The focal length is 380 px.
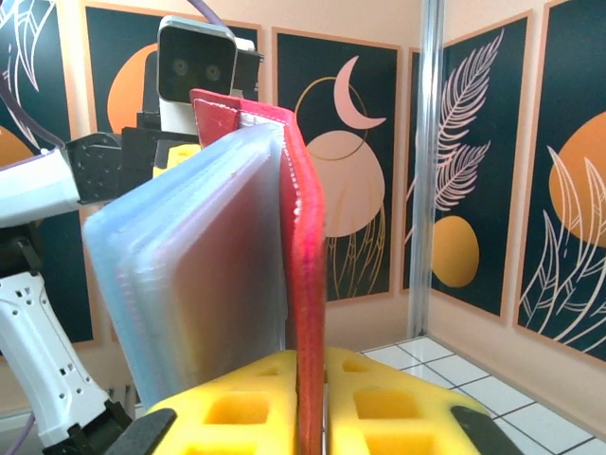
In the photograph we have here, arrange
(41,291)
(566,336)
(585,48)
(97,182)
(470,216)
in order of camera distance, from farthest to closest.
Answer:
(470,216)
(566,336)
(585,48)
(41,291)
(97,182)

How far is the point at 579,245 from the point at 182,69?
725 millimetres

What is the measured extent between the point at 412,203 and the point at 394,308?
0.290m

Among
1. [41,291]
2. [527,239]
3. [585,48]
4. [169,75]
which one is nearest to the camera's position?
[169,75]

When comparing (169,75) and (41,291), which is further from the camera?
(41,291)

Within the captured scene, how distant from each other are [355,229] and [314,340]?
0.885 meters

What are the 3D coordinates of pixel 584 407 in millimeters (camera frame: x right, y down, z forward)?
(508, 316, 667)

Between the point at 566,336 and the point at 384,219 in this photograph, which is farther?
the point at 384,219

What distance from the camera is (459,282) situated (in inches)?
36.22

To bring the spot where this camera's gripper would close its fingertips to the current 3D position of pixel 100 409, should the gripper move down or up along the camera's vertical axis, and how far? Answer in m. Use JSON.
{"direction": "down", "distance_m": 0.182}

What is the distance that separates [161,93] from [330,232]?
0.714 meters

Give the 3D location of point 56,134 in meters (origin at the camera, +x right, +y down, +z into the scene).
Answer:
(-0.435, -0.172, 0.653)

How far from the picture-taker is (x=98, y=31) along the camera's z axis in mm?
651

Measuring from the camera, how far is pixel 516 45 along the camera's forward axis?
731mm

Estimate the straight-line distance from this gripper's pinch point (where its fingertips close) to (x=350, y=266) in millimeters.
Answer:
864

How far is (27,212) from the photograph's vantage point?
1.221ft

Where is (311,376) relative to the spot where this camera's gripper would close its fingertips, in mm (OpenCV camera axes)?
(0, -10, -29)

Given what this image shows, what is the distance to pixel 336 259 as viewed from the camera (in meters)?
0.927

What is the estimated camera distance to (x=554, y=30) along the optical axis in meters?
0.664

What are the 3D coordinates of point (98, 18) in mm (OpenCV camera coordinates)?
(-357, -373, 648)

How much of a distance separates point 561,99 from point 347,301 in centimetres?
62.0

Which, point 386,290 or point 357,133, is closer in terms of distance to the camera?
point 357,133

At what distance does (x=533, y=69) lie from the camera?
2.308ft

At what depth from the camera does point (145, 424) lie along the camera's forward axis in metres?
0.060

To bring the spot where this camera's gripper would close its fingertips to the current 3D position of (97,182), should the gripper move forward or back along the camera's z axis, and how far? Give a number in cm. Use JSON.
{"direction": "forward", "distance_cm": 22.6}

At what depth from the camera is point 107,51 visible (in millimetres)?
661

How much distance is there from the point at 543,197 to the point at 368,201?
0.372m
